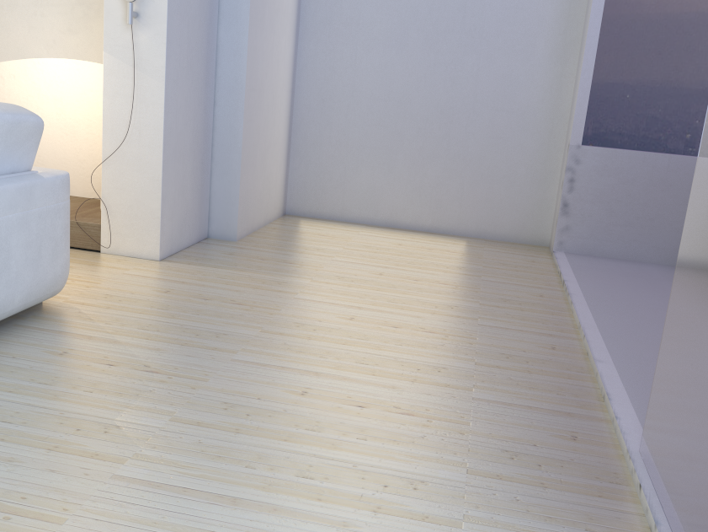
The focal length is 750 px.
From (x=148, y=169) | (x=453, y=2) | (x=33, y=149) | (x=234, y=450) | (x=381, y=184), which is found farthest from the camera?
(x=381, y=184)

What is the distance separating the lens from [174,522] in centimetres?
175

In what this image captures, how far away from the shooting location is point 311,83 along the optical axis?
5622 millimetres

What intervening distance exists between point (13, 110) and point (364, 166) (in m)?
3.18

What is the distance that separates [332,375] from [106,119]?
2.12m

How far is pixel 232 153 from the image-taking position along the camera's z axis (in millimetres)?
4634

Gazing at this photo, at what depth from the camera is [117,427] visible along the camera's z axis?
2174mm

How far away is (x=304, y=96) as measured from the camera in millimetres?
5653

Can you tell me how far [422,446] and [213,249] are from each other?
2538mm

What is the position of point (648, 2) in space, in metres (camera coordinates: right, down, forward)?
(3.32, -2.97, 8.48)

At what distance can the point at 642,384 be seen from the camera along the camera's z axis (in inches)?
111

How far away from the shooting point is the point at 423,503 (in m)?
1.93

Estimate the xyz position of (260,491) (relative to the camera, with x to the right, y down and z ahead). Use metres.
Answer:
(-0.24, 0.58, 1.91)

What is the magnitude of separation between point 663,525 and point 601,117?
7961mm

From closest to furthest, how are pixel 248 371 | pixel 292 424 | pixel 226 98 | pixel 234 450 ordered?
1. pixel 234 450
2. pixel 292 424
3. pixel 248 371
4. pixel 226 98

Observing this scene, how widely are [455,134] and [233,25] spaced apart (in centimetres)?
187

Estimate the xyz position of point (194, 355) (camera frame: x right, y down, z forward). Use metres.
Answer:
(-0.60, 0.33, 2.79)

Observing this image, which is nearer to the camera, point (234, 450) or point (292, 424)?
point (234, 450)

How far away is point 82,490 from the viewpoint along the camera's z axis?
1.84 m

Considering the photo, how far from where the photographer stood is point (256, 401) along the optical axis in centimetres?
244

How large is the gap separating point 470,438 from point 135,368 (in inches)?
46.4

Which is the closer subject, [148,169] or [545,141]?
[148,169]

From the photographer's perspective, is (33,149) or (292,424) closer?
(292,424)
